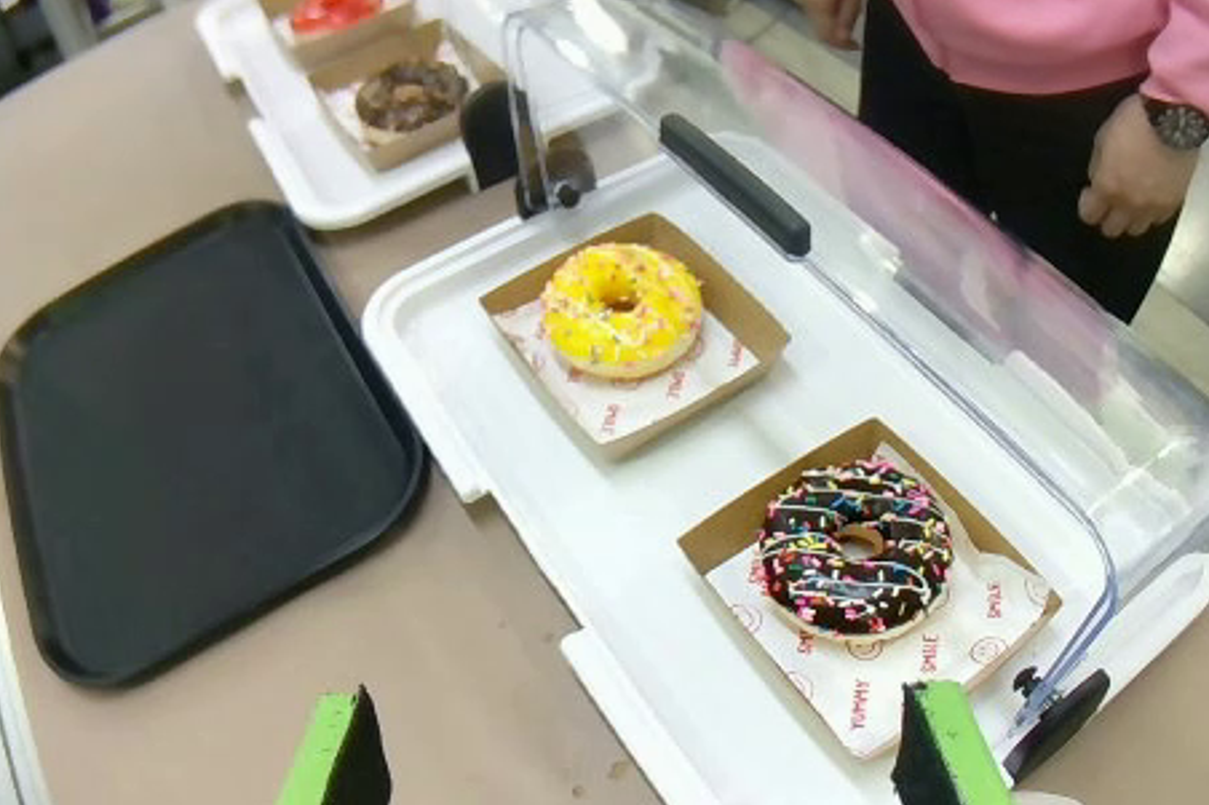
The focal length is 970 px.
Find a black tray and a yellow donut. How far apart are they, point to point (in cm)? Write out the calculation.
Black tray: at (209, 442), depth ≈ 54.6 cm
Yellow donut: at (621, 303), depth ≈ 55.6 cm
Difference across the image ≈ 27.1 cm
Depth difference = 55.6 - 54.6 = 1.0 cm
Distance = √(difference across the image² + depth difference²) = √(27.1² + 1.0²) = 27.1 cm
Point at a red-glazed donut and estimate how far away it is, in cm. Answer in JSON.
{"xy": [335, 6], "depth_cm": 81.6}
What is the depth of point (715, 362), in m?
0.55
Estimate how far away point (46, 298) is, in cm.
64.1
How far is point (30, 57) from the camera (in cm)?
261.2
